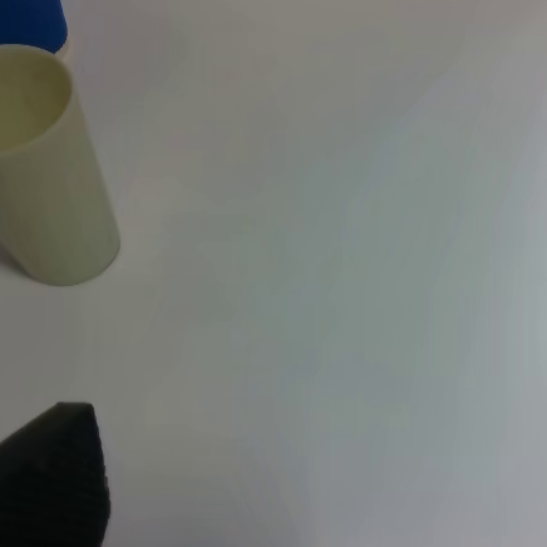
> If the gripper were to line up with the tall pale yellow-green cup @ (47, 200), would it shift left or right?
Left
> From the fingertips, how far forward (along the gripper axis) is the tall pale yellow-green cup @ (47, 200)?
Approx. 22.9 centimetres
